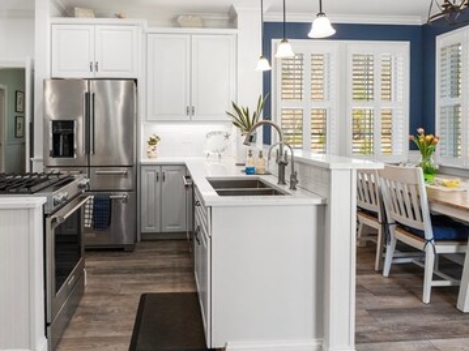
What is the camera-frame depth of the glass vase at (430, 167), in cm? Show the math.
Opposite edges: (422, 156), (429, 183)
True span parallel to the image plane ≈ 26.3 cm
Span in pixels = sqrt((429 - 422)^2 + (183 - 156)^2) = 28 px
Focal length ≈ 360 px
Distance from the camera = focal length * true span / span in pixels = 360 * 26.3 / 28 = 338.1 cm
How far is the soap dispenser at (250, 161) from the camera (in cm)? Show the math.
Opposite edges: (250, 148), (250, 175)
True span parallel to the image plane ≈ 21.5 cm
Span in pixels = 175 - 148 = 27 px
Distance from the camera = focal length * true span / span in pixels = 360 * 21.5 / 27 = 286.7 cm
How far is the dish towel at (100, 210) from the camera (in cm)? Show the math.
Opposite edges: (101, 194), (101, 229)
True span parallel to the image plane ≈ 36.9 cm
Span in pixels = 229 - 194 = 35 px
Distance from the camera = focal length * true span / span in pixels = 360 * 36.9 / 35 = 379.5 cm
